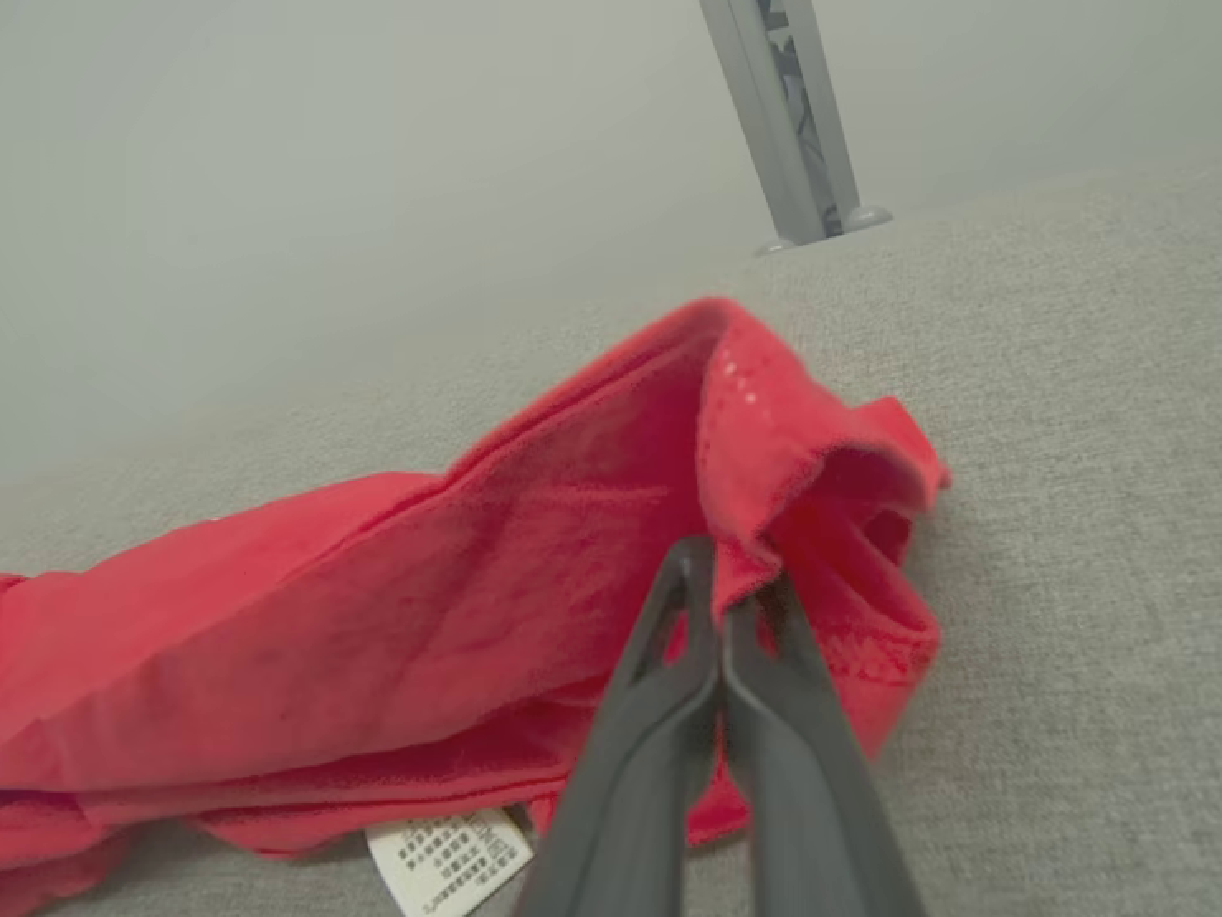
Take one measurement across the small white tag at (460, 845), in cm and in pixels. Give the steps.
Physical size ≈ 2.7 cm
Opposite edges: (390, 893), (507, 815)
Size in the image = √((507 − 390)² + (893 − 815)²) = 141 px
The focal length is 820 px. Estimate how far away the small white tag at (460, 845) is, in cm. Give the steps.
Distance from the camera = focal length × physical size / size in the image = 820 × 2.7 / 141 = 15.7 cm
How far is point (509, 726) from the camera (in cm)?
15.8
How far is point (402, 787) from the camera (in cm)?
15.9
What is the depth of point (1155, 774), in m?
0.128
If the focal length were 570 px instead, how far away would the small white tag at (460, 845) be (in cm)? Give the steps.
Distance from the camera = focal length × physical size / size in the image = 570 × 2.7 / 141 = 10.9 cm
